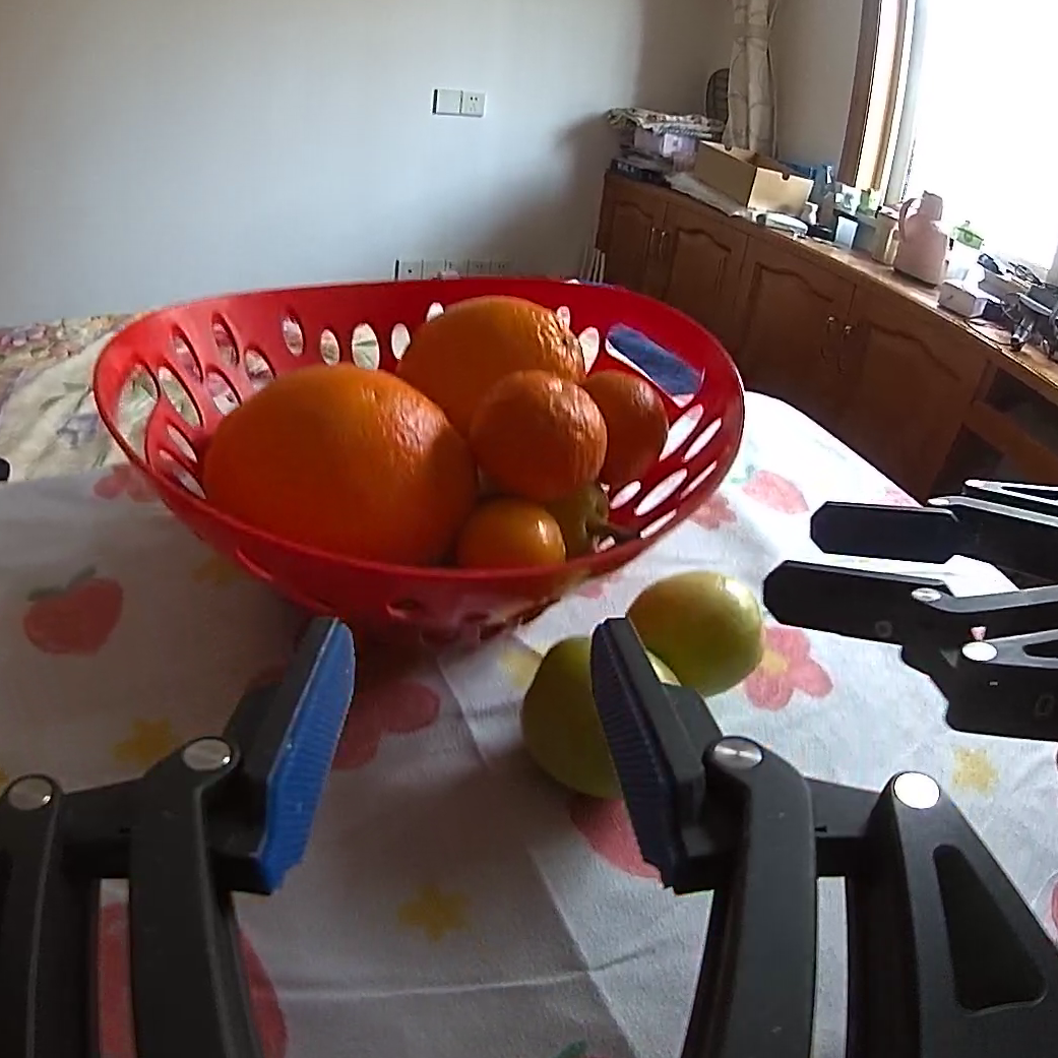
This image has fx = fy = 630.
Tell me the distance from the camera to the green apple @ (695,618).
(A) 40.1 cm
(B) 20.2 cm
B
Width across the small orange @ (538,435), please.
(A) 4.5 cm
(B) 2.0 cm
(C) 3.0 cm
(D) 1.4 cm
A
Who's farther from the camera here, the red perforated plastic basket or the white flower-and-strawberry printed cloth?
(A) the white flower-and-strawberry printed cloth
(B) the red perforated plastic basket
B
